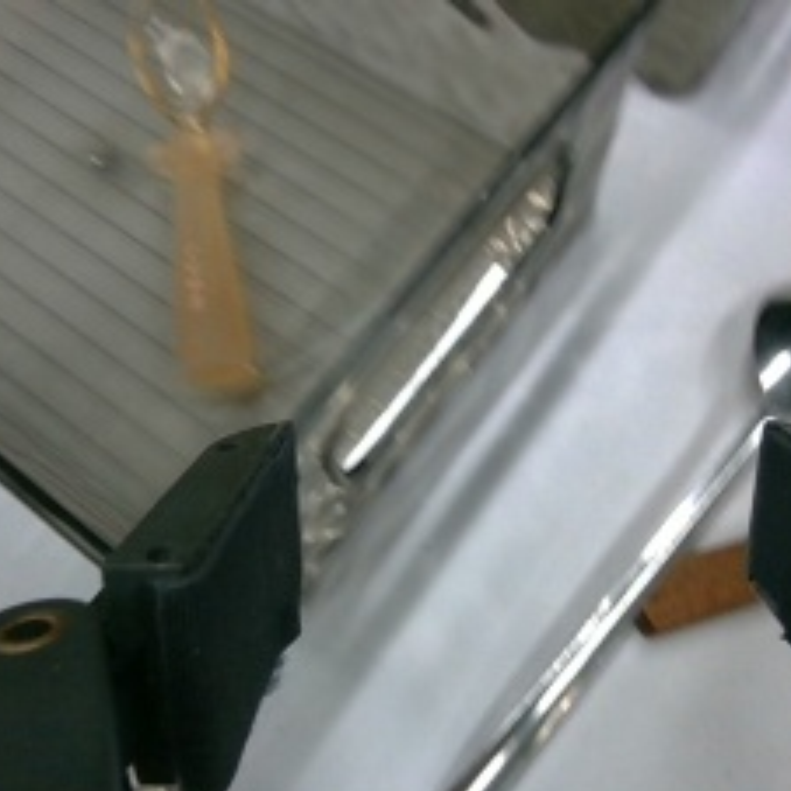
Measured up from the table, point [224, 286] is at 0.7 inches.
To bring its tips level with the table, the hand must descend 3.1 inches.
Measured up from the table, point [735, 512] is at 0.0 inches.
